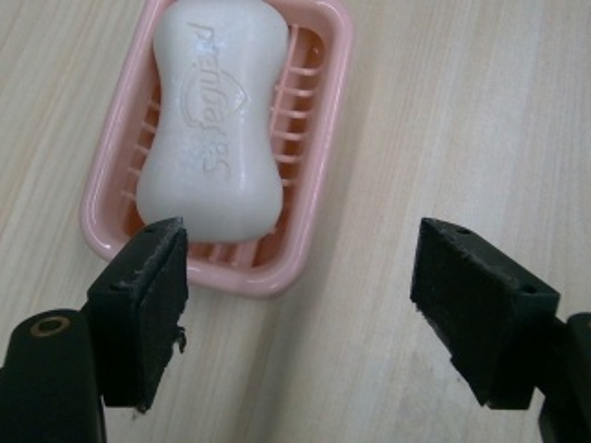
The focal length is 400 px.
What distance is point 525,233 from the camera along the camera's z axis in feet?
0.581

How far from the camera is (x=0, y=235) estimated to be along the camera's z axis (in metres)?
0.169

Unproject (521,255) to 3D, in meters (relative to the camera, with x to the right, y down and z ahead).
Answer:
(0.095, 0.014, 0.176)

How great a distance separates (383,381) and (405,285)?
40 millimetres

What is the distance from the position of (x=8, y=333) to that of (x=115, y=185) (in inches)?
3.31

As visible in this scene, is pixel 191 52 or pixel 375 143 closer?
pixel 191 52

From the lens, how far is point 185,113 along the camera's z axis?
5.16 inches

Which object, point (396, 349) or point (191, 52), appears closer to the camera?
point (191, 52)

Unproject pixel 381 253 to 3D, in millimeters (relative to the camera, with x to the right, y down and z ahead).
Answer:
(36, 14, 173)

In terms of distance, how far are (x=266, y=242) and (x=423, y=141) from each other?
8.7 cm

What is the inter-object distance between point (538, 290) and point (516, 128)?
139mm

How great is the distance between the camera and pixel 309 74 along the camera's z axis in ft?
0.545

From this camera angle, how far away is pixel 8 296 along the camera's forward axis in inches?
6.48

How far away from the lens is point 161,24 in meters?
0.140

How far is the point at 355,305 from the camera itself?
0.169 m

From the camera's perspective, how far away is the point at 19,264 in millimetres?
167

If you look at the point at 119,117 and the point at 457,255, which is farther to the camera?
the point at 119,117

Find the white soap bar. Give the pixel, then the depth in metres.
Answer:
(217, 119), 0.131 metres
